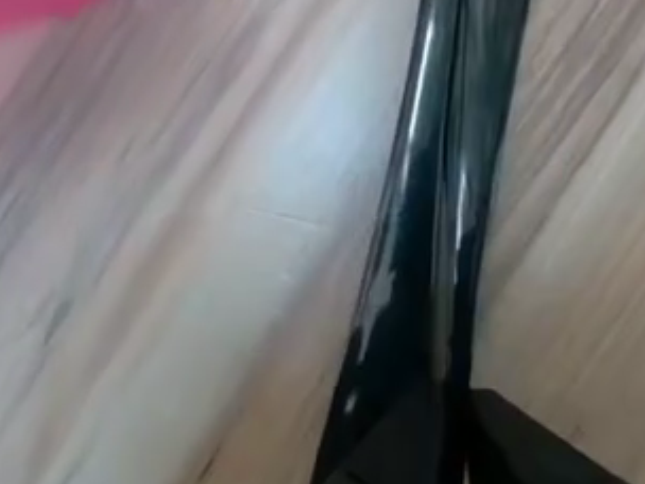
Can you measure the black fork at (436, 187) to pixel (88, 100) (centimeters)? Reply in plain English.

From the black fork at (436, 187) to pixel (88, 100) it is 5.5 centimeters.

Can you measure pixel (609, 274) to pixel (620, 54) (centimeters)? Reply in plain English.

From pixel (609, 274) to pixel (620, 54) it is 3.1 centimeters.

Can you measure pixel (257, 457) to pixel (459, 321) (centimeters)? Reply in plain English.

From pixel (257, 457) to pixel (459, 321) it is 3.9 centimeters.

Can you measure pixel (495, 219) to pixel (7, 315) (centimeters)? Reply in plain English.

From pixel (495, 219) to pixel (7, 315) it is 7.8 centimeters.

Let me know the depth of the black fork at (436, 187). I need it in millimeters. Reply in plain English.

The black fork at (436, 187) is at a depth of 99 millimeters.

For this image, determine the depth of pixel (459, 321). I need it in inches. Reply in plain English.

Relative to the camera, pixel (459, 321) sits at a depth of 3.9 inches.

